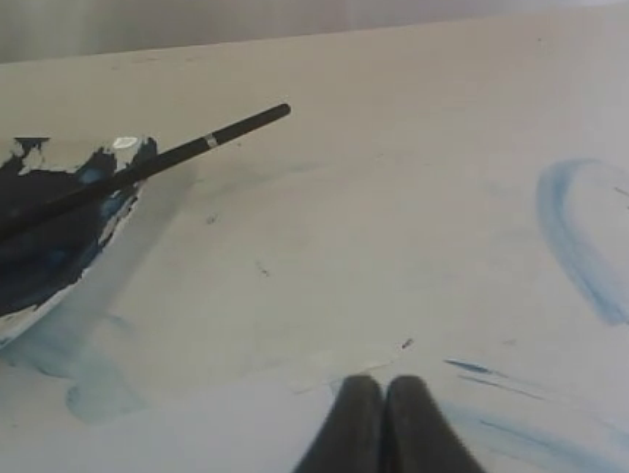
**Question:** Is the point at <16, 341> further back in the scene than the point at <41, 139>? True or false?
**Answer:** false

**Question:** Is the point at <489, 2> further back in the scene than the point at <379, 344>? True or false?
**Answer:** true

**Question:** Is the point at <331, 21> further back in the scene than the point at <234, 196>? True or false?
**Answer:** true

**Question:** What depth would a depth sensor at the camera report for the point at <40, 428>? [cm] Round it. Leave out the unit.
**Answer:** 35

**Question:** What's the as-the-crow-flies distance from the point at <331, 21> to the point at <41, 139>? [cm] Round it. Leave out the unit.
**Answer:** 35

